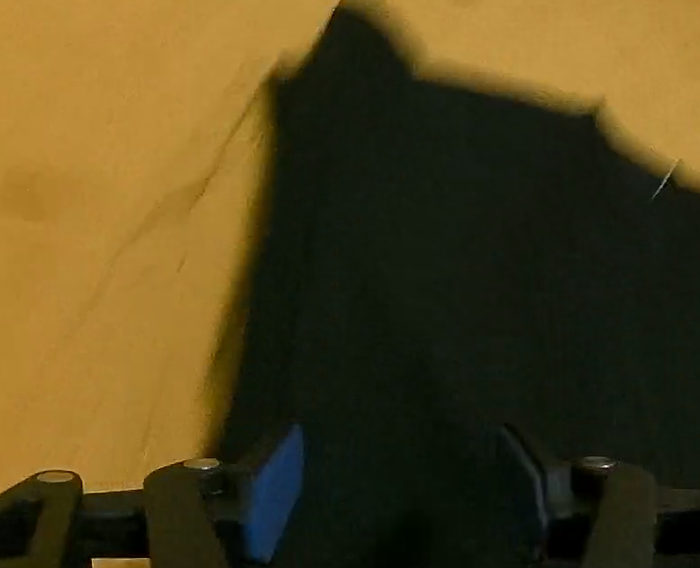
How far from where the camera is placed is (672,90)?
2.230 ft

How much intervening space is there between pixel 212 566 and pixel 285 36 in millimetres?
337

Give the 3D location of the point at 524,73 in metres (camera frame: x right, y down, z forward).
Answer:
(0.136, -0.168, 0.501)

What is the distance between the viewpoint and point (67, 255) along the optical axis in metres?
0.23

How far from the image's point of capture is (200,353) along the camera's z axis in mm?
235

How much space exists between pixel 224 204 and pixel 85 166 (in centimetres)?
6.1

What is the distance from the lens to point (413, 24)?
0.45 metres

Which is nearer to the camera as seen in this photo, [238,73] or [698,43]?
[238,73]

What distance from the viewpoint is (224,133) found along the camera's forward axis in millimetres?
301

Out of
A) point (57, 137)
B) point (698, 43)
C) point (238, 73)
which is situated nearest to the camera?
point (57, 137)

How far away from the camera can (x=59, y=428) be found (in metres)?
0.19

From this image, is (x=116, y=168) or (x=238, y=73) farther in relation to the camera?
(x=238, y=73)

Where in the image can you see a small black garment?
(495, 251)

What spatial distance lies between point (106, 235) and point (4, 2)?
142 mm

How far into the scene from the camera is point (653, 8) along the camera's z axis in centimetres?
87.4

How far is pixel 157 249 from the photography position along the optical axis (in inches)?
9.81

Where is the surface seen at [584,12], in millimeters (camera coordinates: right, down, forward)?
(261, -311, 686)

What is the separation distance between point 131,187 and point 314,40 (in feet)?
0.56
